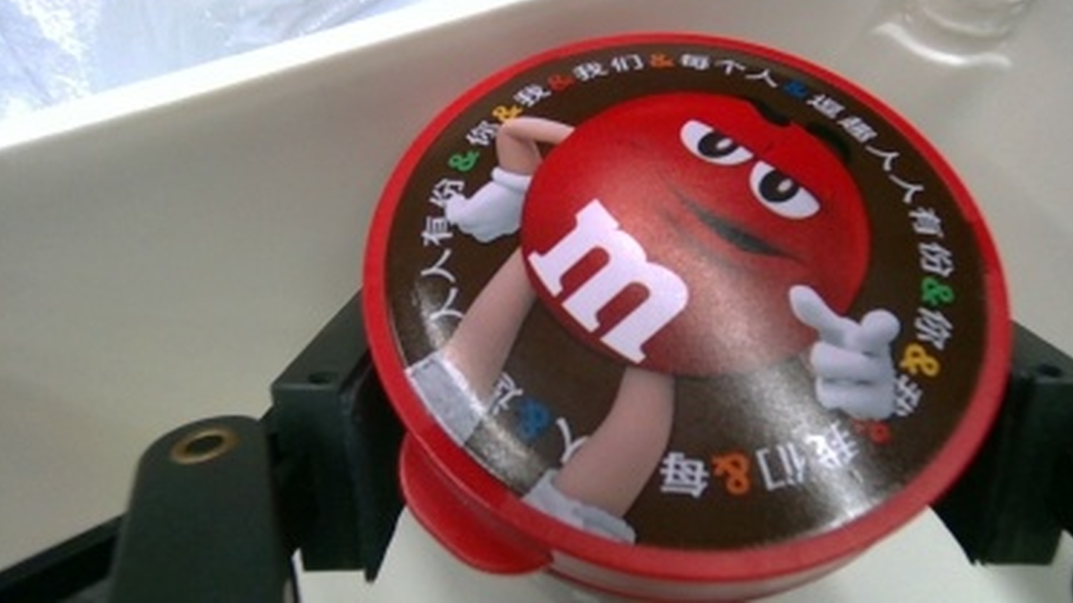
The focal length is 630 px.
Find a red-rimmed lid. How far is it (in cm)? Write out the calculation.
Pixel: (690, 313)
Endpoints: (367, 308), (1005, 308)
Size in the image = 1005 - 367 = 638 px
Real size ≈ 5.4 cm
Depth = focal length · real size / size in the image = 630 · 5.4 / 638 = 5.3 cm
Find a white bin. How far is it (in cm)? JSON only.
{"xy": [200, 226], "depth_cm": 8.2}
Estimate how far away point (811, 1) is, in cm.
10.1
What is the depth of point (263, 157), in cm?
7.9
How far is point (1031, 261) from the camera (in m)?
0.12
